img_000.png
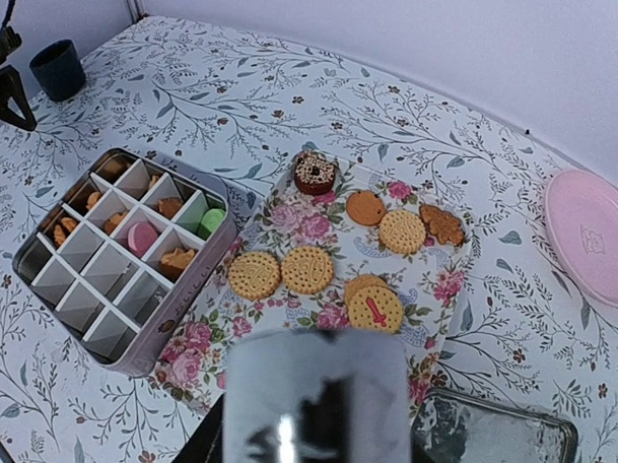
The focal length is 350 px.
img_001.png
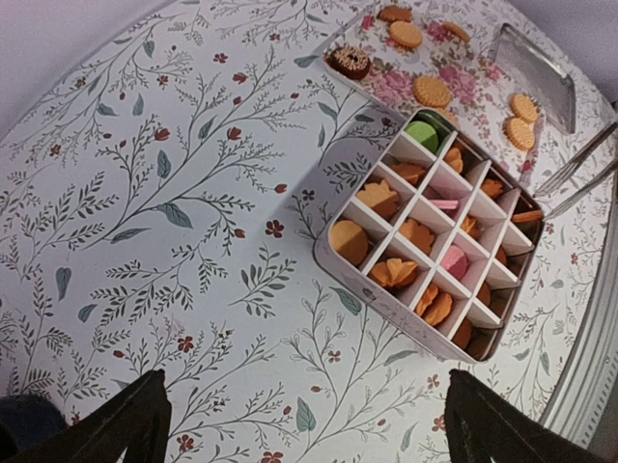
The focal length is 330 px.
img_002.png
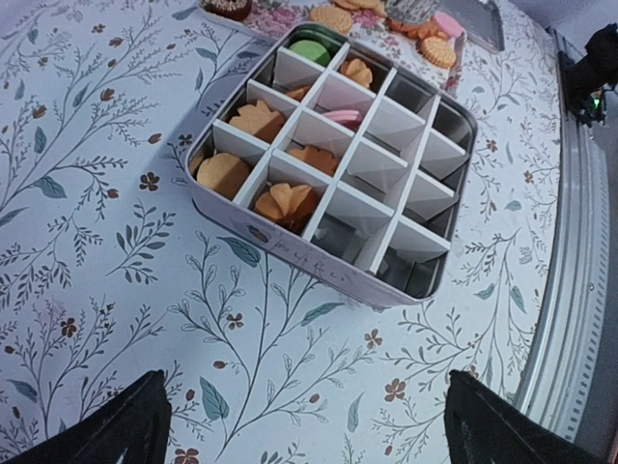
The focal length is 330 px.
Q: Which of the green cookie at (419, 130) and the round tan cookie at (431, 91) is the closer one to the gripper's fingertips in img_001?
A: the green cookie
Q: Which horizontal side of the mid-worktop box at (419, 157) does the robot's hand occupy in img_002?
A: left
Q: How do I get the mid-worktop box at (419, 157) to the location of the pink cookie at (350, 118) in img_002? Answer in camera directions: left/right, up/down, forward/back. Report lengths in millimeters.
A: left 50 mm; up 29 mm; forward 6 mm
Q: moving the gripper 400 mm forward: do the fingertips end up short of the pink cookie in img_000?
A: no
